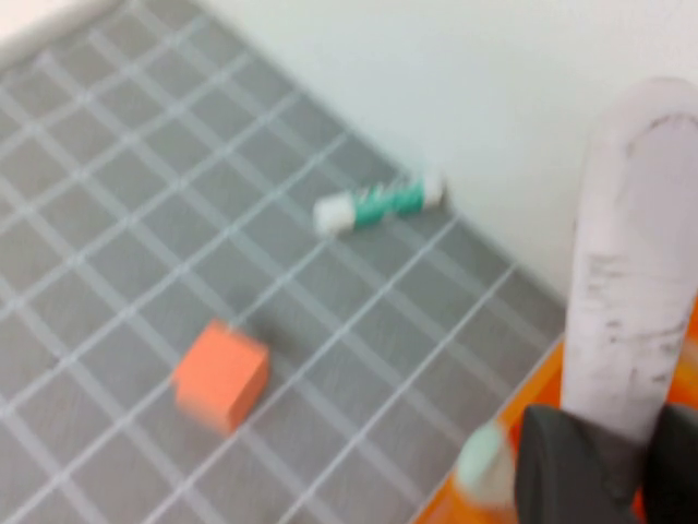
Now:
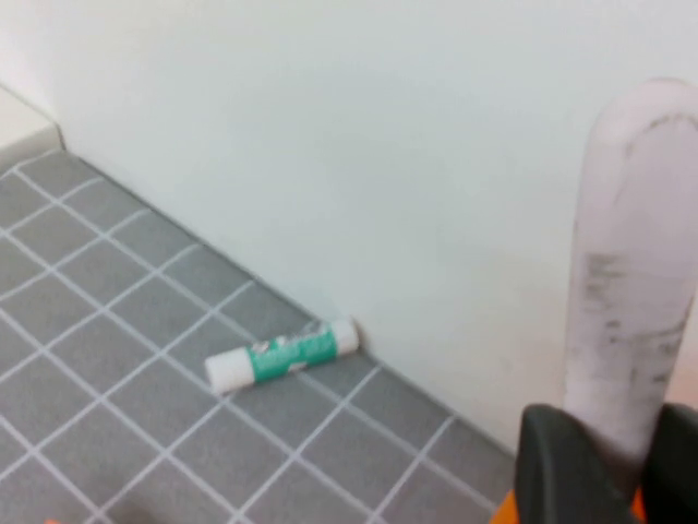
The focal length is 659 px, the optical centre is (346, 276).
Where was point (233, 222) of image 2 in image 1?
[343, 82]
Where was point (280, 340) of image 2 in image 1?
[378, 189]
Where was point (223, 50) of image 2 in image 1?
out of view
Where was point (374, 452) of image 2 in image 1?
[450, 289]
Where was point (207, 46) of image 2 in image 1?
out of view
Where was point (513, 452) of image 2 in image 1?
[562, 298]
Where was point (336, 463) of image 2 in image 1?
[419, 295]
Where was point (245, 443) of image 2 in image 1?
[348, 274]
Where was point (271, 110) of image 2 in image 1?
out of view
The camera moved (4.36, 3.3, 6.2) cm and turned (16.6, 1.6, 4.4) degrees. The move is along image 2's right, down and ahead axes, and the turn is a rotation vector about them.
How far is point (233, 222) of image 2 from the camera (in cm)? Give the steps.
In image 1: (343, 82)
Lens distortion: small
With the camera's turn undone = (343, 82) rotated by (-16.6, -1.6, -4.4) degrees = (318, 279)
Disparity in x = 318 - 233 = 85 px
Pixels from centre = 318 - 346 = -28 px
Depth = (focal length * move right - pixels from centre * move ahead) / disparity = (659 * 4.36 - (-28) * 6.2) / 85 = (2873.24 - (-173.6)) / 85 = 3046.84 / 85 = 35.8 cm
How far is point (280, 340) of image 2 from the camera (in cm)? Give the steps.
In image 1: (378, 189)
Lens distortion: small
With the camera's turn undone = (378, 189) rotated by (-16.6, -1.6, -4.4) degrees = (360, 380)
Disparity in x = 360 - 280 = 80 px
Pixels from centre = 360 - 346 = 14 px
Depth = (focal length * move right - pixels from centre * move ahead) / disparity = (659 * 4.36 - 14 * 6.2) / 80 = (2873.24 - 86.8) / 80 = 2786.44 / 80 = 34.8 cm
